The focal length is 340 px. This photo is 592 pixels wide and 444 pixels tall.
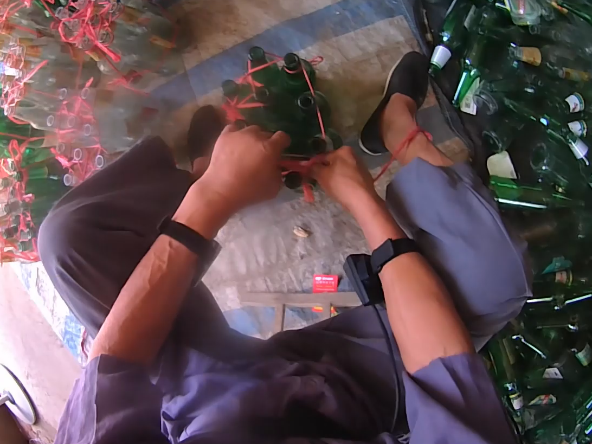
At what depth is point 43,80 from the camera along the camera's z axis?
632mm

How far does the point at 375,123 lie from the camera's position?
68.2 cm

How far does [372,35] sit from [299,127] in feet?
1.084

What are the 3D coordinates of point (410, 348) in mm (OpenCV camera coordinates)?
(124, 131, 319)

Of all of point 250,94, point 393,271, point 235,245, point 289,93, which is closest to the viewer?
point 393,271

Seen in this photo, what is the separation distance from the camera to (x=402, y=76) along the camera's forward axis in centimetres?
62.9

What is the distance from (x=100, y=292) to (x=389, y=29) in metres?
0.775

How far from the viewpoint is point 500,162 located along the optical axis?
65.4 centimetres

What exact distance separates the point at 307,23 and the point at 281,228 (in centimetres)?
48.6

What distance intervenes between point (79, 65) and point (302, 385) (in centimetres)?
92.7

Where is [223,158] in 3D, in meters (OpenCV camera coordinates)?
(-0.088, -0.078, 0.401)

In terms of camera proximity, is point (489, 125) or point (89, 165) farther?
point (489, 125)

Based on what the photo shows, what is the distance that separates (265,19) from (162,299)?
0.696 metres

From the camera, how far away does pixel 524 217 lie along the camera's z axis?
667mm

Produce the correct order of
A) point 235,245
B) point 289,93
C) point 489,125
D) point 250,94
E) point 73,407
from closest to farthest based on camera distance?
point 73,407, point 250,94, point 289,93, point 489,125, point 235,245

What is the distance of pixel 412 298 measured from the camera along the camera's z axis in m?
0.333

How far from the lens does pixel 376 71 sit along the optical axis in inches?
27.44

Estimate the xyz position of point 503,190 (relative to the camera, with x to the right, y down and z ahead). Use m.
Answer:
(0.474, -0.067, 0.647)

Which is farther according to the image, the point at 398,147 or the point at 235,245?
the point at 235,245

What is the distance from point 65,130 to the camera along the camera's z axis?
0.549 metres

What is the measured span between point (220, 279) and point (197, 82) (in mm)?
502

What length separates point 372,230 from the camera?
406 millimetres

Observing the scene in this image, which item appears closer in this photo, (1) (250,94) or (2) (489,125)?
(1) (250,94)
